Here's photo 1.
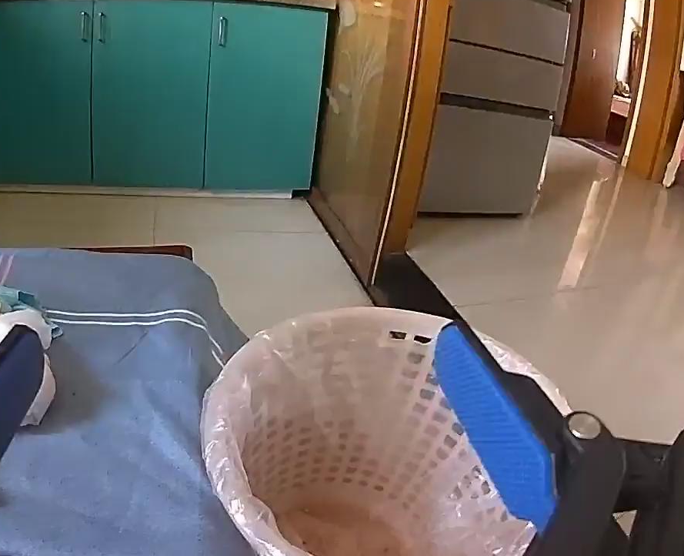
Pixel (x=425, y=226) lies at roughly 1.8 metres from the camera.
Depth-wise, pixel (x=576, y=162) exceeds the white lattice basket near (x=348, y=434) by 3.0 metres.
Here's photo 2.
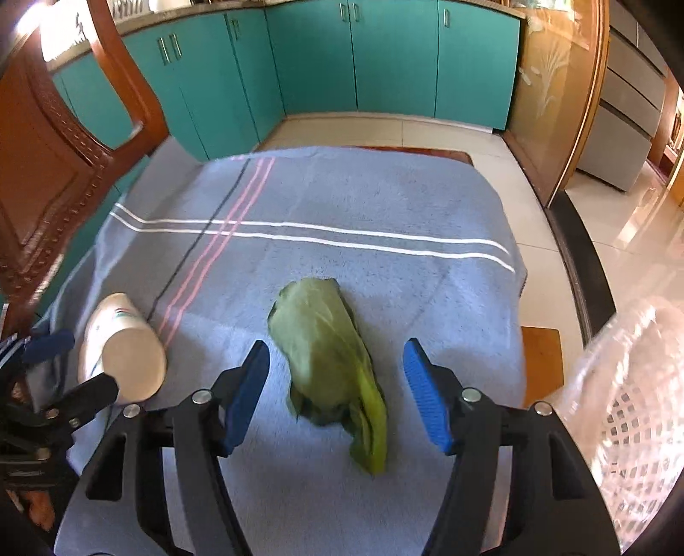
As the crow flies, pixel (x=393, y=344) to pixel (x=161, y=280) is 0.2 metres.
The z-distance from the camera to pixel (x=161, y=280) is 0.2 metres.
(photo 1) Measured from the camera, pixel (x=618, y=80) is 4.2 metres away.
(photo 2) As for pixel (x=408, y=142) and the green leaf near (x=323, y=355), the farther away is pixel (x=408, y=142).
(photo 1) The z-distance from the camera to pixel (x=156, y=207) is 1.6 metres.
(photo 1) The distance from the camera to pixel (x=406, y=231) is 1.6 metres.
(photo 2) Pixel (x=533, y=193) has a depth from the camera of 0.8 metres.
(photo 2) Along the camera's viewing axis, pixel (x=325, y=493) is 0.1 metres out.
